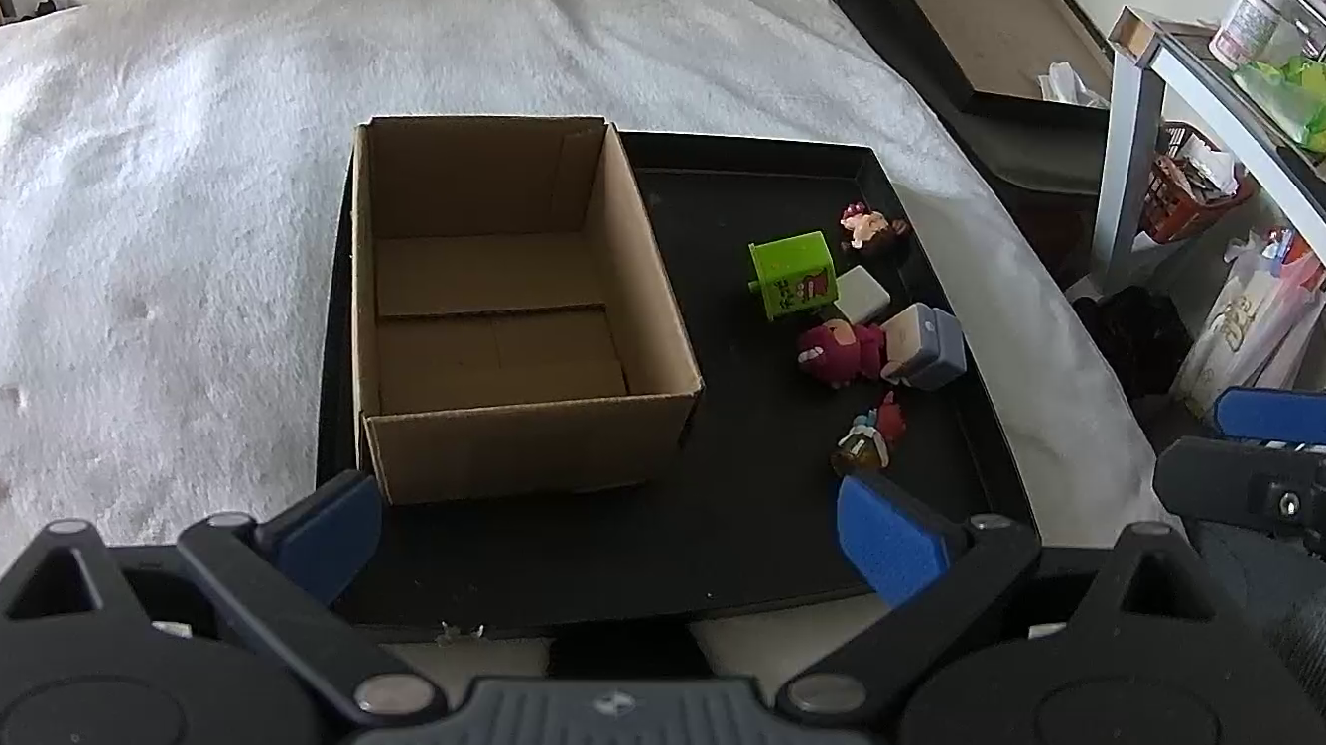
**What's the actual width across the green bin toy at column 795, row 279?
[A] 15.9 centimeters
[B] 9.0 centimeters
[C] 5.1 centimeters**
C

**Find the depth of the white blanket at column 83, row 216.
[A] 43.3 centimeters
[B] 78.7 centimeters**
A

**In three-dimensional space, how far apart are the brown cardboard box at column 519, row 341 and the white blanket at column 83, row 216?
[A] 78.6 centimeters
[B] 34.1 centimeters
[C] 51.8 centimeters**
B

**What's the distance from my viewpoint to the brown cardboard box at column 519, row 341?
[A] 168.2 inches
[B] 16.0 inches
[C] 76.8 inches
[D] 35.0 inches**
B

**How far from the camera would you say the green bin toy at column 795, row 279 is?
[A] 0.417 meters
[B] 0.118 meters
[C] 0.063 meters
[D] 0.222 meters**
A

